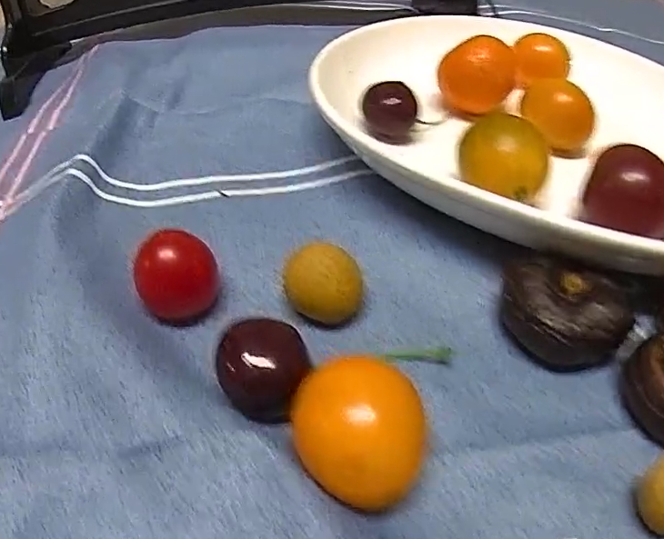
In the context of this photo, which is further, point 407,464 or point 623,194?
point 623,194

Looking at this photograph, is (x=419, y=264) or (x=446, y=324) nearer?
(x=446, y=324)

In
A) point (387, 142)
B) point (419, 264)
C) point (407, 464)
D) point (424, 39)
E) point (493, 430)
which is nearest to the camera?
point (407, 464)

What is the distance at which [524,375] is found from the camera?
0.551 ft

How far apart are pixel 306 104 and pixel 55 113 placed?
0.163m

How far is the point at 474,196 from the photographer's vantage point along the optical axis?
0.178 m

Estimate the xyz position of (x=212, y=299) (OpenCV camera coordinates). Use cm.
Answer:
(-4.0, 0.9, 18.6)

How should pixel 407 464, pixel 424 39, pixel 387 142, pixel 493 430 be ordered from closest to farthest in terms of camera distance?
pixel 407 464, pixel 493 430, pixel 387 142, pixel 424 39

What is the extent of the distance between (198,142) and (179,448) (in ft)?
0.591

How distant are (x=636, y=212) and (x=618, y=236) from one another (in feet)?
0.099

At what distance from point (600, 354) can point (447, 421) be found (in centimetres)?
5.5

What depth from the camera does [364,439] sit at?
0.397 feet

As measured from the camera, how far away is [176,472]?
0.138 metres

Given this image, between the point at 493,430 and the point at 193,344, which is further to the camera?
the point at 193,344

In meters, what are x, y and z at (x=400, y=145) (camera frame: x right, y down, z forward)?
(0.032, -0.060, 0.260)

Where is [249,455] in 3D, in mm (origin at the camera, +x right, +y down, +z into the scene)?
(-22, 49, 141)

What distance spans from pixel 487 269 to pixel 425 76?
16.0 cm

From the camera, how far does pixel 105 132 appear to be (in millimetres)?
269

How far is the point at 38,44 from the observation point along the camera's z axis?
385 mm

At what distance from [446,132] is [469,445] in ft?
0.566

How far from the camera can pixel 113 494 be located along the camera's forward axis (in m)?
0.136

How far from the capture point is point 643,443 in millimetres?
147

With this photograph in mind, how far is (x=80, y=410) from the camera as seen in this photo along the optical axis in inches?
6.08
